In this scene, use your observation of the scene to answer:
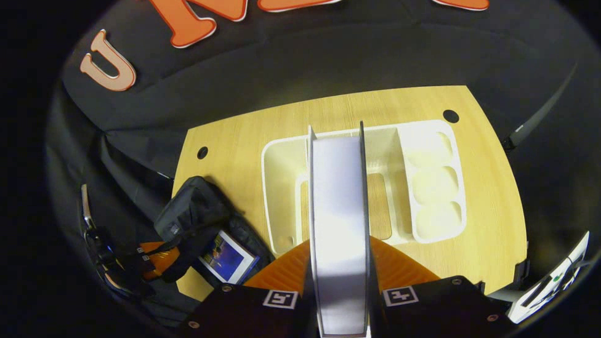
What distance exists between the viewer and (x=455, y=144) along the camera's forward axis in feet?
0.813

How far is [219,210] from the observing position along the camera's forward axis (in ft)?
1.602

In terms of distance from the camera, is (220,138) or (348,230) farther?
(220,138)

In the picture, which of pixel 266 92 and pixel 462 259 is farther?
pixel 266 92

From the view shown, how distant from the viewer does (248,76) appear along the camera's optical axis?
17.22 inches

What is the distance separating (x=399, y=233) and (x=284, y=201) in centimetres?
26.3

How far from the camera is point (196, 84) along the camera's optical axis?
1.433 feet

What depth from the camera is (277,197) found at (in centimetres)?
39.4

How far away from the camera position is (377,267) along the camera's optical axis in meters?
0.096

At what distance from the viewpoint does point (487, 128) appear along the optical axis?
374mm

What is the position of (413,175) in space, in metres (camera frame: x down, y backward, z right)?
(0.013, -0.272, 0.175)

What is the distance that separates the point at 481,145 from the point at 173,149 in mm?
1240

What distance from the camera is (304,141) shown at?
338 mm

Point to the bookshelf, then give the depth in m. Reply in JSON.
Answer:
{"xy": [283, 177], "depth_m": 0.430}

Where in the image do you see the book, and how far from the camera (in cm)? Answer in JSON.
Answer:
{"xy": [338, 226], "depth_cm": 11.4}

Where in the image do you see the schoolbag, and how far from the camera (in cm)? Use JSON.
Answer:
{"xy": [197, 217], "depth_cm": 46.8}

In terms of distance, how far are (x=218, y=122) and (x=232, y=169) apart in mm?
250

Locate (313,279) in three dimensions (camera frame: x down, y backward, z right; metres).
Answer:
(0.069, -0.093, 0.004)

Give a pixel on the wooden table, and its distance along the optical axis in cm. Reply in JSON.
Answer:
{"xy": [492, 189], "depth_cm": 31.9}

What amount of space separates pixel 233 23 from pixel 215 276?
0.662m
